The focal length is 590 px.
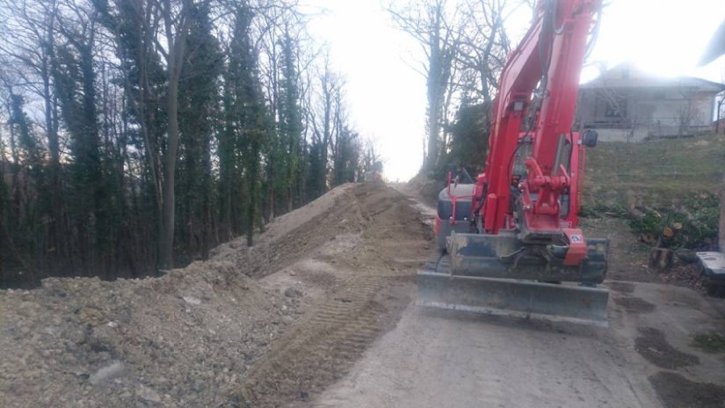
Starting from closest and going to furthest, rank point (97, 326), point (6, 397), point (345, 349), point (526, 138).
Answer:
point (6, 397)
point (97, 326)
point (345, 349)
point (526, 138)

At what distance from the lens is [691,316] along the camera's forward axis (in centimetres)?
911

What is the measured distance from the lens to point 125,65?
1966 centimetres

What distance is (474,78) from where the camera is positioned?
27.0m

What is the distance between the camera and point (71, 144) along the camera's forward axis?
28.1m

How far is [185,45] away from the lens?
19484 mm

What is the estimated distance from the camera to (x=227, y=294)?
8070 mm

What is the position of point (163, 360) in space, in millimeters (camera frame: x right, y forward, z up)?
(-1967, 5797, -1554)

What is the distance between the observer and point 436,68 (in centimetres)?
3388

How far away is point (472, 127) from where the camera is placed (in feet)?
74.5

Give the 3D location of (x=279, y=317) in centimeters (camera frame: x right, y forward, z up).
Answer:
(-115, 805, -157)

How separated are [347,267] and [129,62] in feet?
44.6

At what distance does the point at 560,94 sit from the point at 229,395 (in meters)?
4.71

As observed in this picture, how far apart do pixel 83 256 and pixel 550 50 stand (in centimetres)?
2906

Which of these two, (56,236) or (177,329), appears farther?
(56,236)

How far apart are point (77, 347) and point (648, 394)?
18.3 ft

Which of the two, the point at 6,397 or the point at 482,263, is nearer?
the point at 6,397

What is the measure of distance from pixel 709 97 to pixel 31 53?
35.9 metres

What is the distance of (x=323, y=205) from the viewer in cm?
2580

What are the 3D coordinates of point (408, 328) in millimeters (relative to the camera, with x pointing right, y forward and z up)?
(610, 7812, -1660)

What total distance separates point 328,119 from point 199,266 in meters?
46.2

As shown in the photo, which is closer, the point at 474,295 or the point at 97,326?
the point at 97,326

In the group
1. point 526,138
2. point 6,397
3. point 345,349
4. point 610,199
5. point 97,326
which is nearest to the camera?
point 6,397
